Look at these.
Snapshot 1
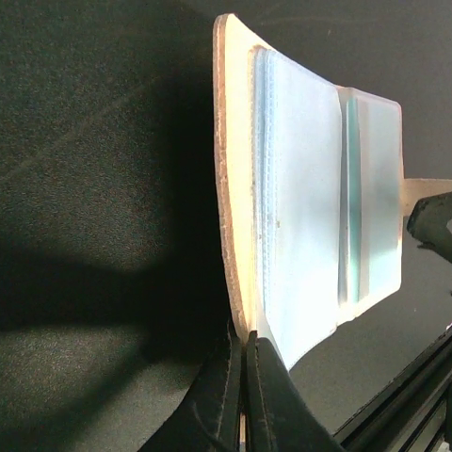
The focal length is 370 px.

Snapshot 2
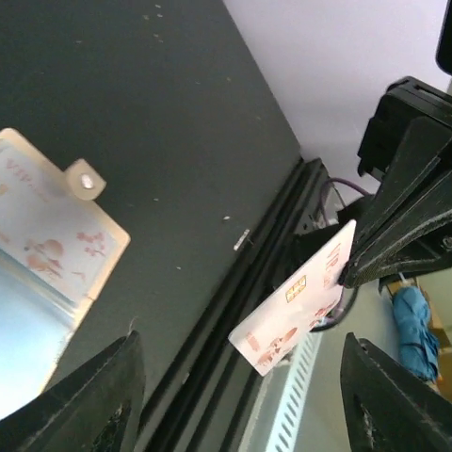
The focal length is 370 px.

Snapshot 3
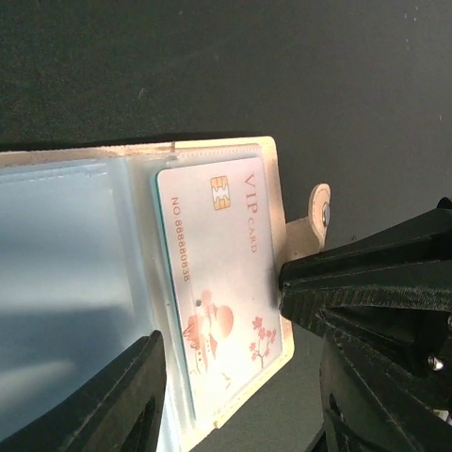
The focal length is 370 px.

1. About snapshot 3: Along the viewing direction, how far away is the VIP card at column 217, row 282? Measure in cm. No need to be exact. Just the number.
13
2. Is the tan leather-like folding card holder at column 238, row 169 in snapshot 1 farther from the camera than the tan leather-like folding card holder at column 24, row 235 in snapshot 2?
no
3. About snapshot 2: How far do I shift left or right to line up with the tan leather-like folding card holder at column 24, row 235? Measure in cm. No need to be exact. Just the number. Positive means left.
+12
